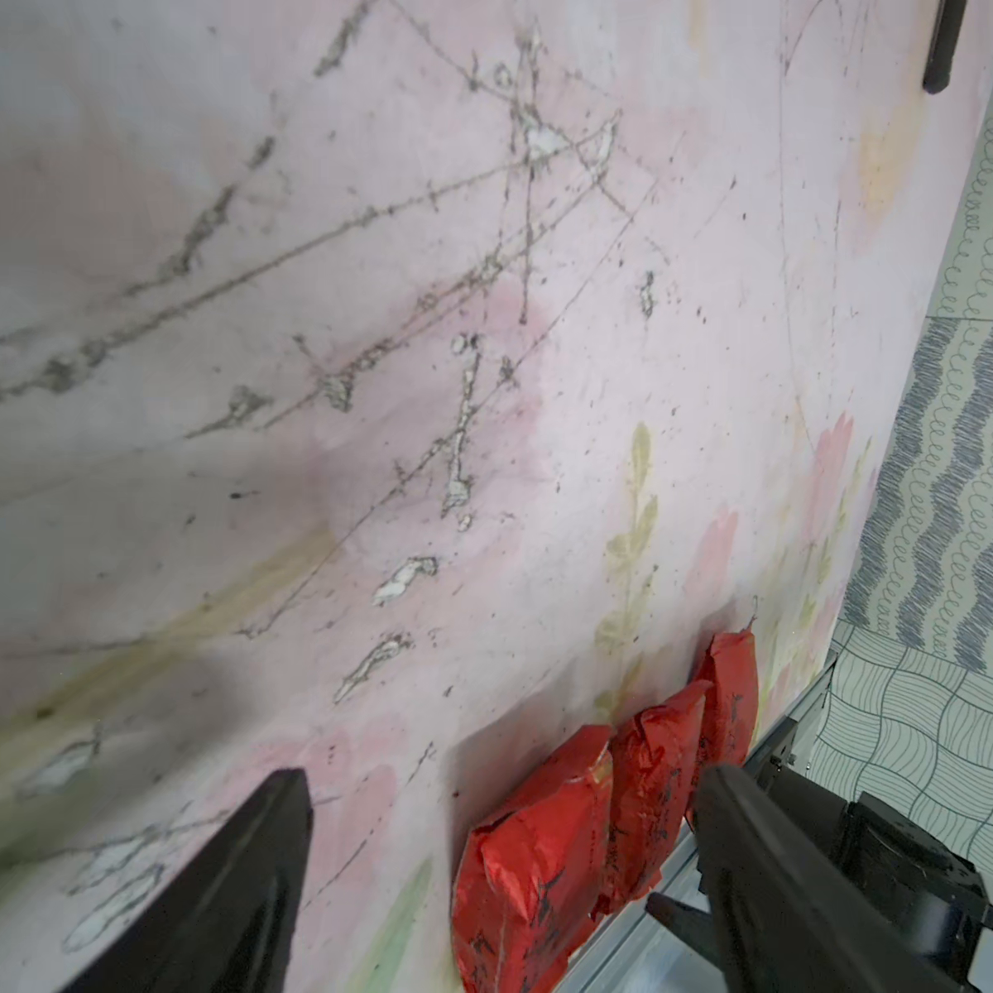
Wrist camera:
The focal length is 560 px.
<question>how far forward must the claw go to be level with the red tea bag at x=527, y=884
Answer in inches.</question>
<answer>about 1.2 inches</answer>
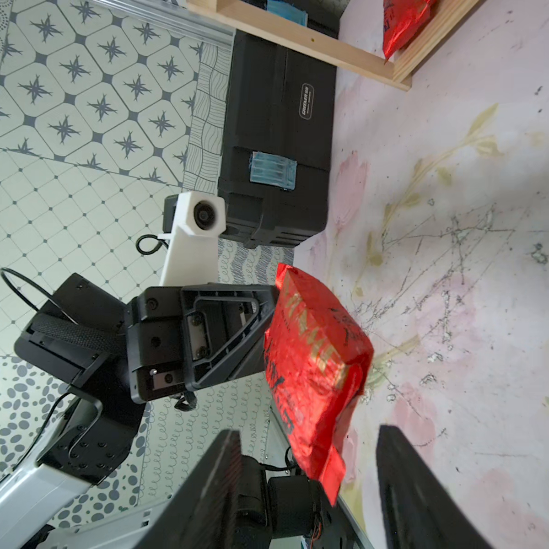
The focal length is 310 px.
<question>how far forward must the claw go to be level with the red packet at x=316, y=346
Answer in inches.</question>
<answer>about 1.4 inches</answer>
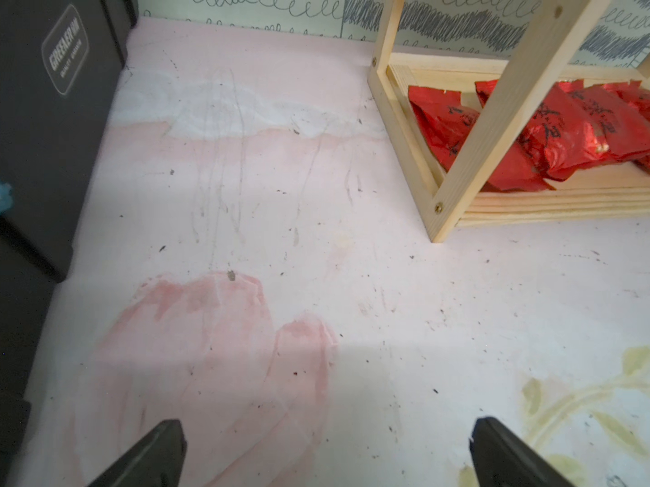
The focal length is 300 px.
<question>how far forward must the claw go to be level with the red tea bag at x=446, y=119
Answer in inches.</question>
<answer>about 6.3 inches</answer>
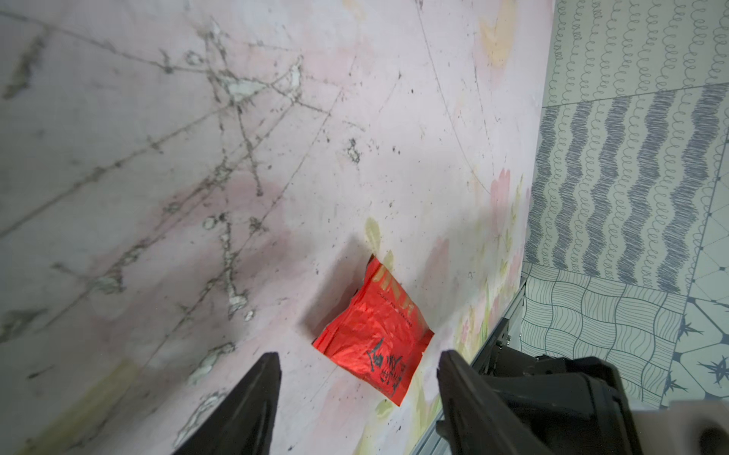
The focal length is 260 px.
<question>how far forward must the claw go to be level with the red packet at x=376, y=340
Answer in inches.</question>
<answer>about 1.5 inches</answer>
